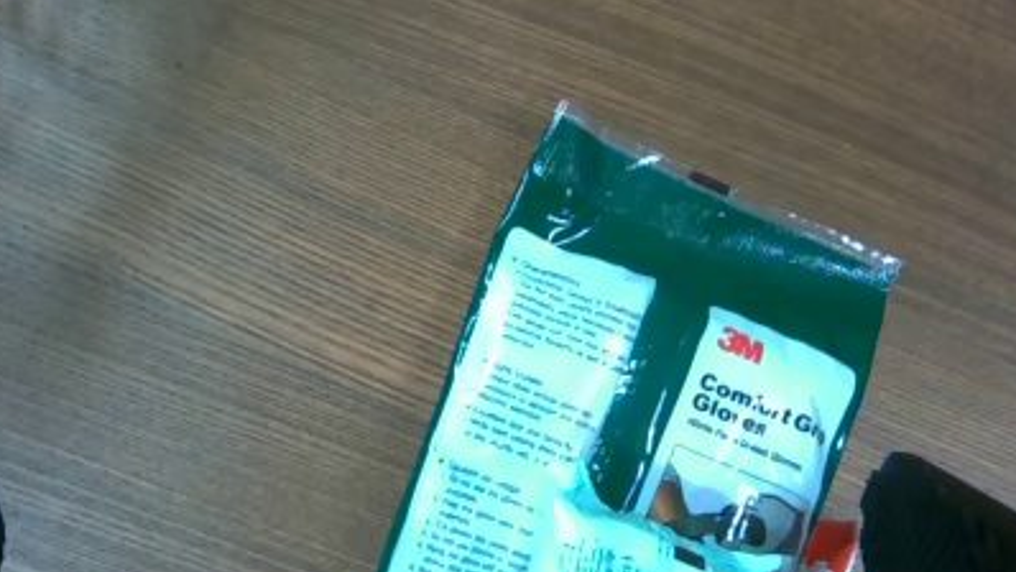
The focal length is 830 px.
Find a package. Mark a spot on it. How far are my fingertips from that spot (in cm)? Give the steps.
Where the fingertips would meet: pixel (426, 508), depth ≈ 9.5 cm
Package: pixel (667, 351), depth ≈ 26.9 cm
Forward = object depth - fingertip depth = 26.9 - 9.5 = 17.4 cm
Right of the fingertips ≈ 7.7 cm
Down from the fingertips ≈ 1.1 cm
Distance = sqrt(forward^2 + right^2 + down^2) = sqrt(17.4^2 + 7.7^2 + 1.1^2) = 19.1 cm
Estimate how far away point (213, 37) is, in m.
0.290
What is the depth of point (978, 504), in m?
0.075
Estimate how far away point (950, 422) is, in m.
0.289
